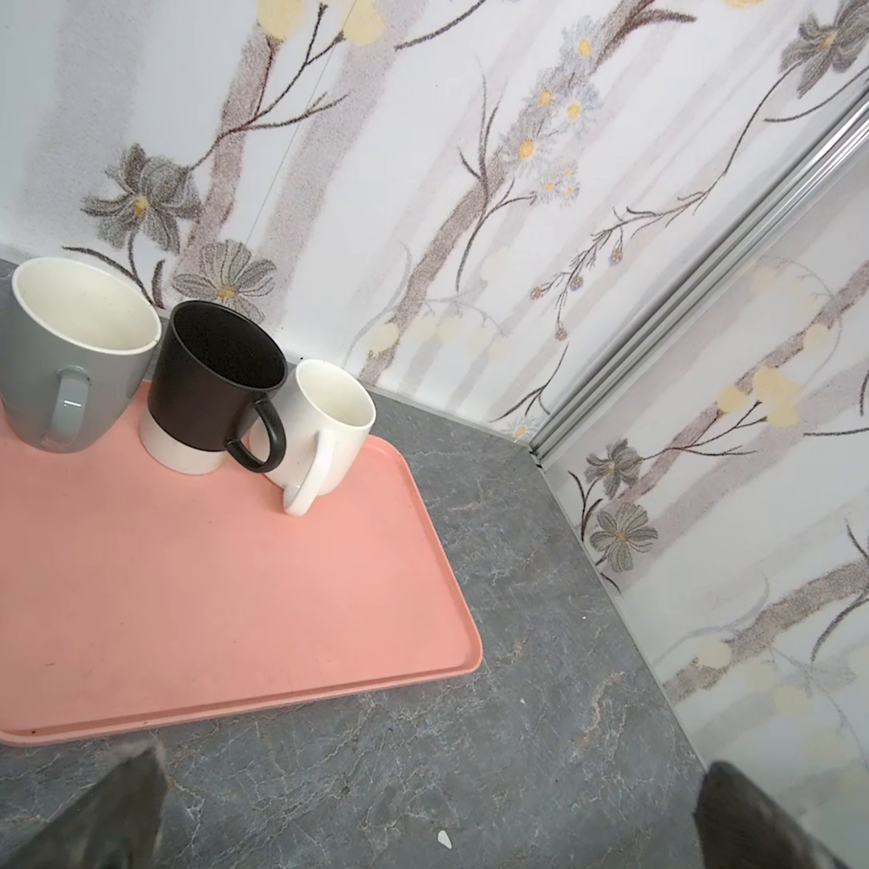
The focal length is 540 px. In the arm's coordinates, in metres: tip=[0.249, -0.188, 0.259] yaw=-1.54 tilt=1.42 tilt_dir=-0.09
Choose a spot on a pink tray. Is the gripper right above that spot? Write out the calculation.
Pink tray: at (161, 603)
Spot straight below the gripper: below the image
Error right in the image ≈ -0.026 m
Error up in the image ≈ 0.189 m
Image right, in the arm's axes = (cos(yaw), sin(yaw)) = (cos(-1.54), sin(-1.54)) = (0.031, -1.000)
Image up, in the arm's axes = (-sin(yaw), cos(yaw)) = (1.000, 0.031)
Move = error right × image right + error up × image up = -0.026 × (0.031, -1.000) + 0.189 × (1.000, 0.031) = (0.188, 0.032) m
Goal = tip + move = (0.249, -0.188) + (0.188, 0.032) = (0.437, -0.156) m
Distance to move = √(0.188² + 0.032²) = 0.191 m
Lined up (within 0.02 m)? 0.191 ≥ 0.02, so no
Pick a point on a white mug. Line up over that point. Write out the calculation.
White mug: at (316, 426)
Spot straight below the gripper: below the image
Error right in the image ≈ 0.019 m
Error up in the image ≈ 0.333 m
Image right, in the arm's axes = (cos(yaw), sin(yaw)) = (cos(-1.54), sin(-1.54)) = (0.031, -1.000)
Image up, in the arm's axes = (-sin(yaw), cos(yaw)) = (1.000, 0.031)
Move = error right × image right + error up × image up = 0.019 × (0.031, -1.000) + 0.333 × (1.000, 0.031) = (0.334, -0.009) m
Goal = tip + move = (0.249, -0.188) + (0.334, -0.009) = (0.583, -0.197) m
Distance to move = √(0.334² + (-0.009)²) = 0.334 m
Lined up before moving (within 0.02 m)? 0.334 ≥ 0.02, so no
